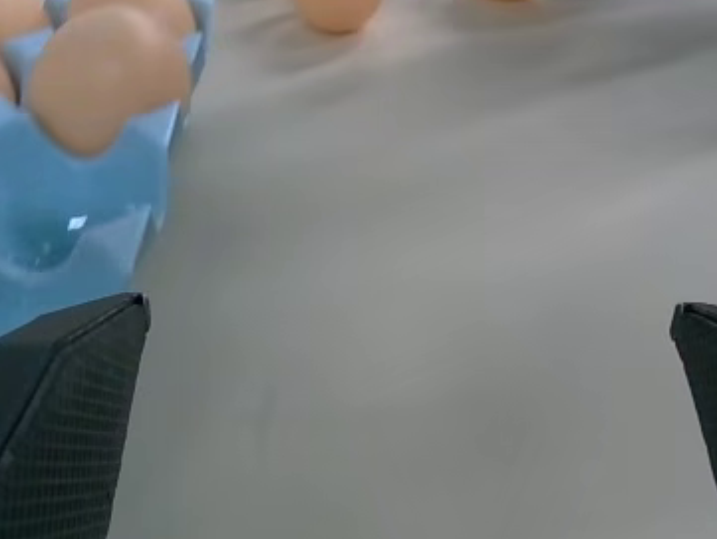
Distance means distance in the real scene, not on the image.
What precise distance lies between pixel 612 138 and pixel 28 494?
23.6cm

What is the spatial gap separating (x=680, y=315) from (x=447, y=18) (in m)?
0.26

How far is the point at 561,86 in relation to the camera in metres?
0.29

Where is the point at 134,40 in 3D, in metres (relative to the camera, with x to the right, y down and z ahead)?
(-0.062, -0.064, 0.217)

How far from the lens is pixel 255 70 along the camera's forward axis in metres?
0.30

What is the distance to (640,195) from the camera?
239mm

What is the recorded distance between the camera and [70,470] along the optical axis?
2.95 inches

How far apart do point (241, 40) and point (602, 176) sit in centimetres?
16.1

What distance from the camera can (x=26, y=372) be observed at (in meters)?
0.07

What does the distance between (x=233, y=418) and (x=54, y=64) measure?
11.0 centimetres

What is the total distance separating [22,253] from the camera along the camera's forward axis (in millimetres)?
193

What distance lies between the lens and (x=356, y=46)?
0.32 metres

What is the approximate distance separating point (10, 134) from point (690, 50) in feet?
0.81

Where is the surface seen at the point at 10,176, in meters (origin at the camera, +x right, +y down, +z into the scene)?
(-0.088, -0.024, 0.197)

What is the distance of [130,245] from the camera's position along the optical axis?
0.19m

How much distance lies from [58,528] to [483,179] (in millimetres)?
193

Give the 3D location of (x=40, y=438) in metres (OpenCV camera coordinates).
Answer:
(-0.028, 0.015, 0.068)

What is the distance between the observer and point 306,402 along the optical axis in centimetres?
18.0
